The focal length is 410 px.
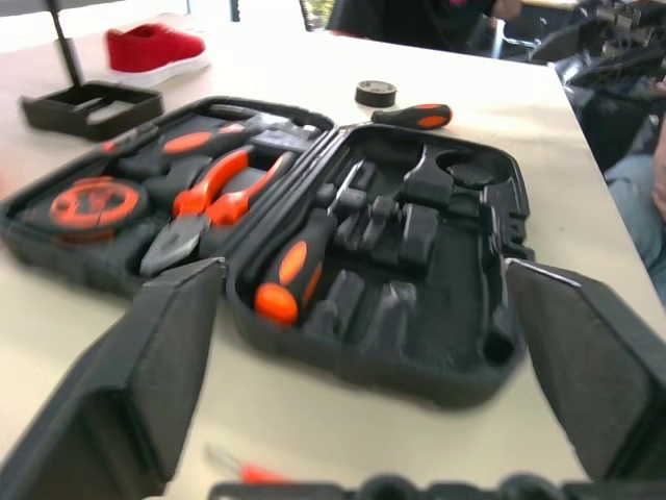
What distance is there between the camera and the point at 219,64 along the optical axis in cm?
58.9

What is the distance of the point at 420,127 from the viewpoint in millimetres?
437

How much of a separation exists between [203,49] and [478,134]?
39.3 centimetres

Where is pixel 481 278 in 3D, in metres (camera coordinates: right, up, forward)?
(0.086, -0.015, 0.238)

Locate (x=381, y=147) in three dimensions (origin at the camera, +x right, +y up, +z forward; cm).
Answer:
(4.2, 9.1, 35.6)

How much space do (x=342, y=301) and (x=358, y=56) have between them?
58.9cm

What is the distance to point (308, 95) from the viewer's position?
1.651 feet

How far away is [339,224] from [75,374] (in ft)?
0.67

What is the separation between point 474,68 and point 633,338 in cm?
70.7

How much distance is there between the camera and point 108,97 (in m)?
0.44

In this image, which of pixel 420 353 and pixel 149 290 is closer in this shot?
pixel 149 290

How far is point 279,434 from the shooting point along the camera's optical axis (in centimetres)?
16.3

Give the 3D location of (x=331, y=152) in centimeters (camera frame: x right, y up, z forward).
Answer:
(-0.1, 7.4, 30.6)

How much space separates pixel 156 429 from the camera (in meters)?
0.07

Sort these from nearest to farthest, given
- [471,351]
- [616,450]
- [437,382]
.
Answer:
[616,450] → [437,382] → [471,351]

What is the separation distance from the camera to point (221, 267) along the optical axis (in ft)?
0.35

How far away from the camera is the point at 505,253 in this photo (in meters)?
0.23

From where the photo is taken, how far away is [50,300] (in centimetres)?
21.2

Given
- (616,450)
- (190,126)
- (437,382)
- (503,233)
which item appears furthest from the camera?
(190,126)

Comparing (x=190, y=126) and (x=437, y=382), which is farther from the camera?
(x=190, y=126)

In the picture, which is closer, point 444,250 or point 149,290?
point 149,290

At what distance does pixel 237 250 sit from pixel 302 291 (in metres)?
0.04

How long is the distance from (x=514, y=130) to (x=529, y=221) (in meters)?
0.20
